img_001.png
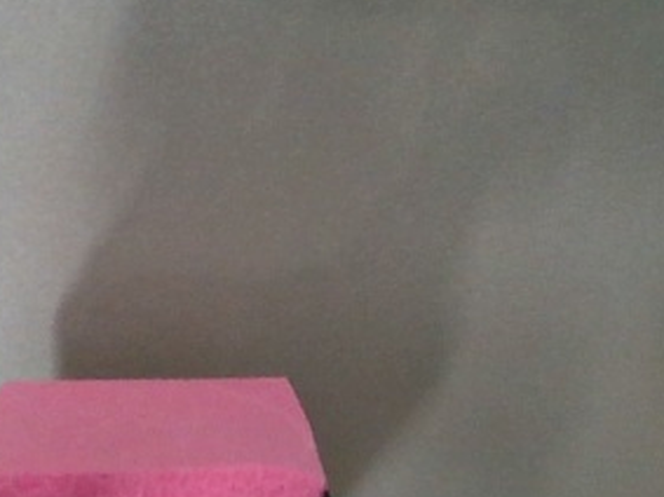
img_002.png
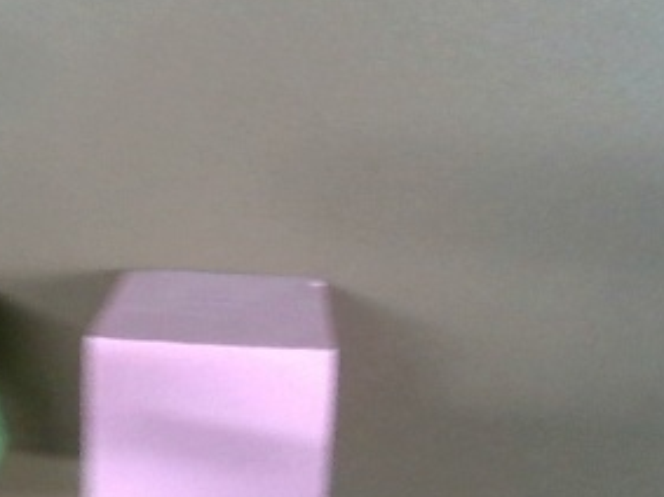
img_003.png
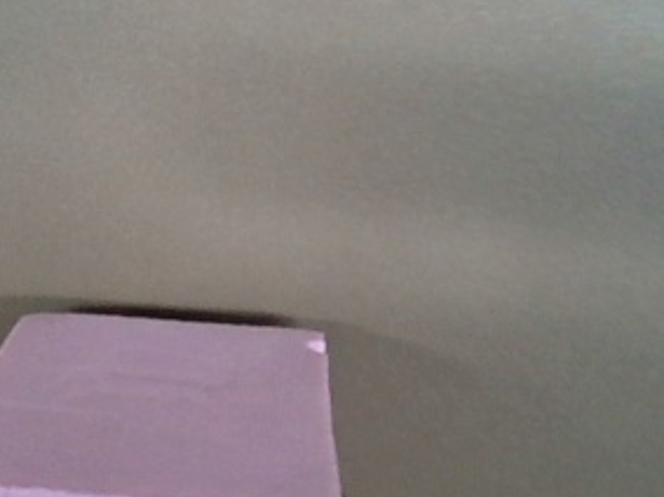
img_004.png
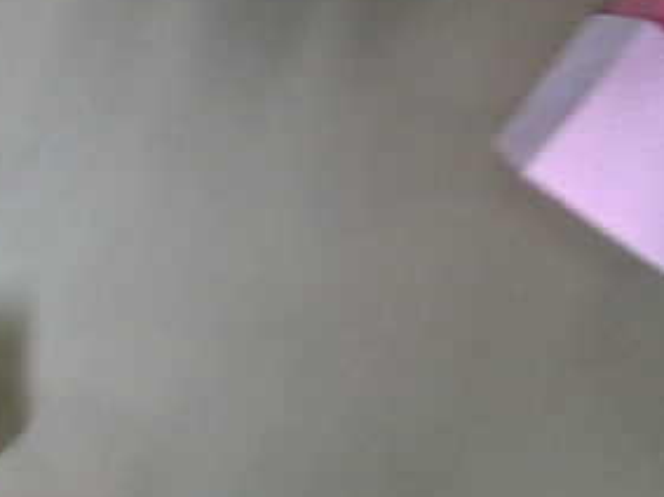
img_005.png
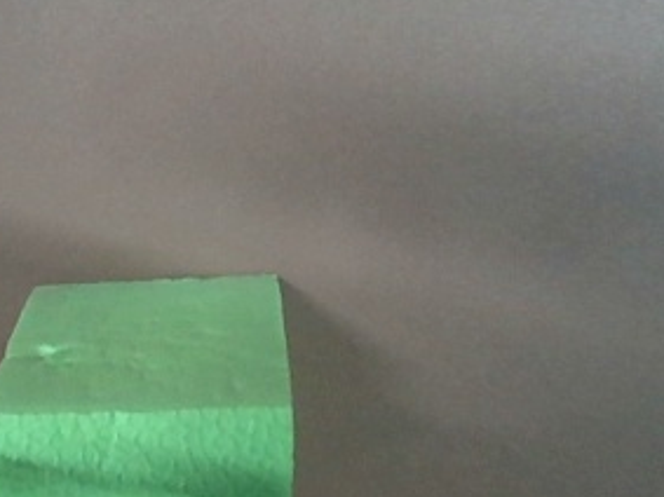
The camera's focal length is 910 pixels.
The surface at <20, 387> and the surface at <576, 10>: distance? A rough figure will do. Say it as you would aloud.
six inches
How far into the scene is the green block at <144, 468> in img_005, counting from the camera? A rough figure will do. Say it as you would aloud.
seven inches
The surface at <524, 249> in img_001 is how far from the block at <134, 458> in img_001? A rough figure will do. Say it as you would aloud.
four inches
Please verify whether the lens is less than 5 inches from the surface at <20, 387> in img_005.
nope
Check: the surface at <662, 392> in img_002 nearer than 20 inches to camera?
yep
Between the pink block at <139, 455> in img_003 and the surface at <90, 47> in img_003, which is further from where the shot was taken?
the surface at <90, 47> in img_003
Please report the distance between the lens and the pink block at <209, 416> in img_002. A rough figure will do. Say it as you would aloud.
nine inches
